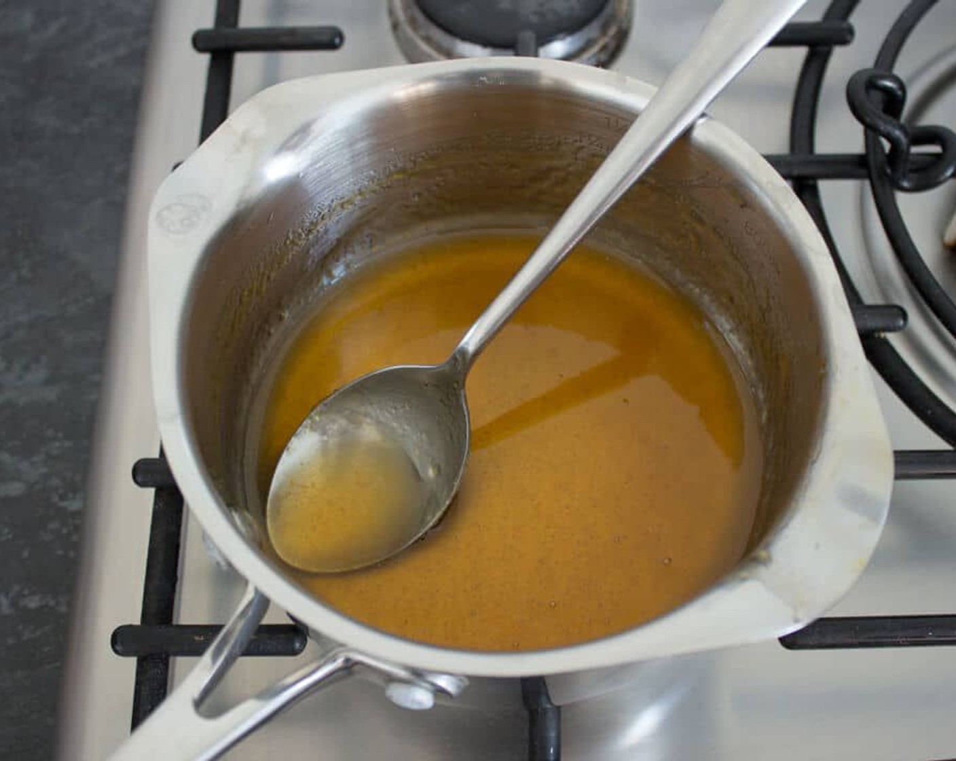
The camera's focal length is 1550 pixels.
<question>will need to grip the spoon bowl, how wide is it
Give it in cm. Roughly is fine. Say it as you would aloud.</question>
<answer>four centimetres</answer>
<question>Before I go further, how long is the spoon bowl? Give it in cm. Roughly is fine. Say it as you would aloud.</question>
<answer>six centimetres</answer>
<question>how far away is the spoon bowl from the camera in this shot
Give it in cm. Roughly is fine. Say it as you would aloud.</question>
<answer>thirty-seven centimetres</answer>
